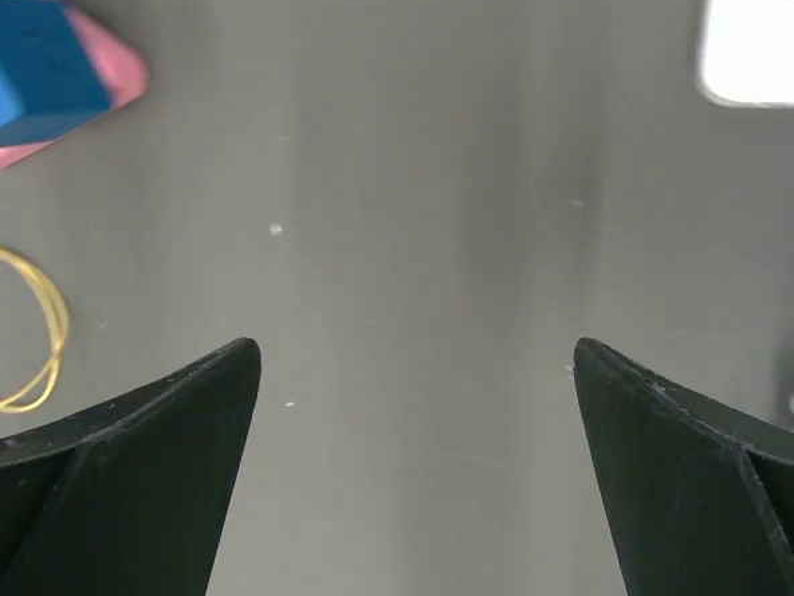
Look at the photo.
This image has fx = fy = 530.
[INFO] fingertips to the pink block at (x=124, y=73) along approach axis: 0.195 metres
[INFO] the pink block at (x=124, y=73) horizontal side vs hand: left
